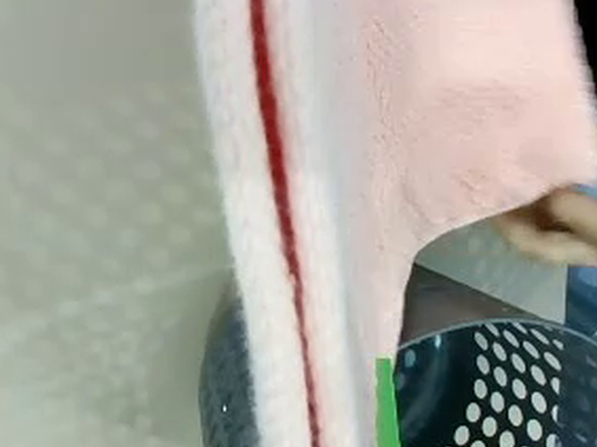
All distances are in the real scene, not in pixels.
**Question:** How far apart, point to point, are the spot at 11,433 and the spot at 129,176? No need to be exact.
**Answer:** 8 in

**Question:** Taking depth into account, what's the distance between the spot at 216,359 and the spot at 564,405? No need to be exact.
**Answer:** 9 in

**Question:** Report the depth value at the spot at 11,433. No need to be exact.
**Answer:** 19 in

**Question:** What's the range from the camera to the spot at 564,405? No need to be exact.
**Answer:** 18 in

